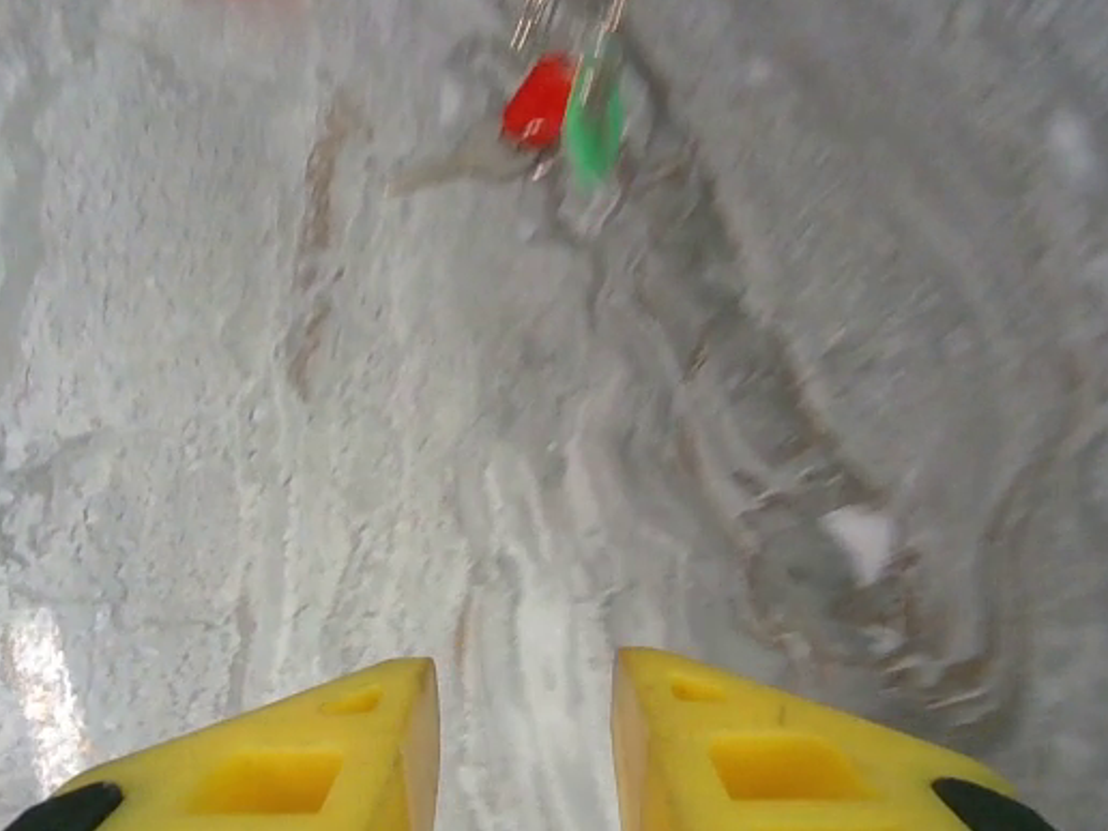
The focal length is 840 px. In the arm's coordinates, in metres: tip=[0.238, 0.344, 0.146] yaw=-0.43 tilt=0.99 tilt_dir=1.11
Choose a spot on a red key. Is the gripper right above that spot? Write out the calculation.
Red key: at (537, 101)
Spot straight below the gripper: (507, 794)
Offset right in the picture: about 0.012 m
Offset up in the picture: about 0.217 m
Picture right, in the arm's axes = (cos(yaw), sin(yaw)) = (cos(-0.43), sin(-0.43)) = (0.909, -0.417)
Picture up, in the arm's axes = (-sin(yaw), cos(yaw)) = (0.417, 0.909)
Move = offset right * picture right + offset up * picture up = 0.012 * (0.909, -0.417) + 0.217 * (0.417, 0.909) = (0.101, 0.192) m
Goal = tip + move = (0.238, 0.344) + (0.101, 0.192) = (0.339, 0.536) m
Distance to move = sqrt(0.101^2 + 0.192^2) = 0.217 m
Lined up (within 0.02 m)? 0.217 >= 0.02, so no
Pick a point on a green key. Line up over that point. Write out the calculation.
Green key: at (595, 119)
Spot straight below the gripper: (507, 794)
Offset right in the picture: about 0.033 m
Offset up in the picture: about 0.214 m
Picture right, in the arm's axes = (cos(yaw), sin(yaw)) = (cos(-0.43), sin(-0.43)) = (0.909, -0.417)
Picture up, in the arm's axes = (-sin(yaw), cos(yaw)) = (0.417, 0.909)
Move = offset right * picture right + offset up * picture up = 0.033 * (0.909, -0.417) + 0.214 * (0.417, 0.909) = (0.119, 0.181) m
Goal = tip + move = (0.238, 0.344) + (0.119, 0.181) = (0.357, 0.525) m
Distance to move = sqrt(0.119^2 + 0.181^2) = 0.217 m
Lined up before moving (within 0.02 m)? 0.217 >= 0.02, so no
